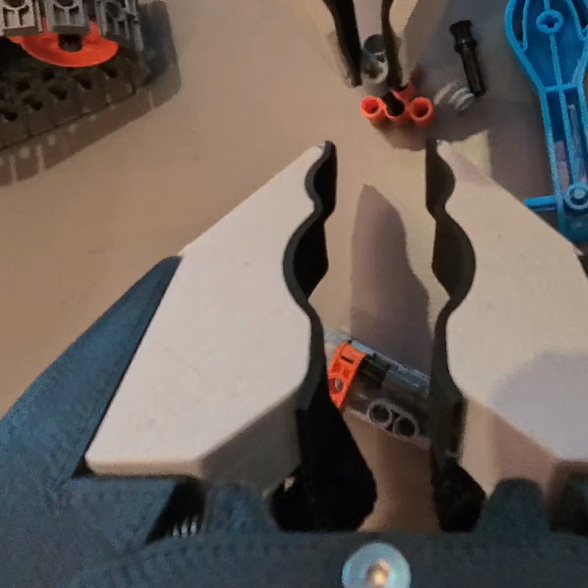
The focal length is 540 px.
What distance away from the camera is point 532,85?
148 millimetres

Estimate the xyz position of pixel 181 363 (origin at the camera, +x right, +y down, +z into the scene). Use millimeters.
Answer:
(-15, 9, 81)

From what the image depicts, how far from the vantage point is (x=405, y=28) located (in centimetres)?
11.1

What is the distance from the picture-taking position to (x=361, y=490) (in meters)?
0.171

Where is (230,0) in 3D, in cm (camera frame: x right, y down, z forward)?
(-2.4, -11.2, 19.4)

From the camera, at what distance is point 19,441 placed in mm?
75

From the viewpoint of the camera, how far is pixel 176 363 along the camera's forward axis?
3.18 inches

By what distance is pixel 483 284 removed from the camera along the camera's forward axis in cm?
8.4

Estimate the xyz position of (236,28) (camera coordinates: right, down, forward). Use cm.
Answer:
(-2.1, -10.0, 19.3)

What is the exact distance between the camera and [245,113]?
7.50 inches

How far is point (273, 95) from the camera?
18.6cm

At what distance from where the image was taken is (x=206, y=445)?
71mm
